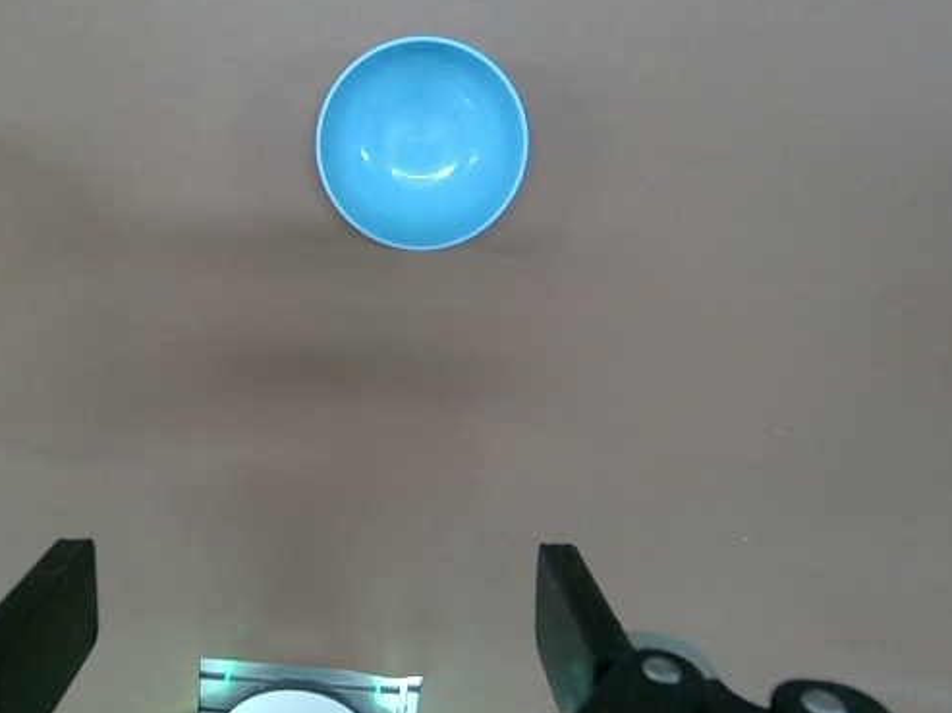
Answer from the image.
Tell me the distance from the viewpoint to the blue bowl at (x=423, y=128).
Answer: About 0.515 metres
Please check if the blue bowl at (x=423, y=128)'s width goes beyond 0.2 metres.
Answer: Nope
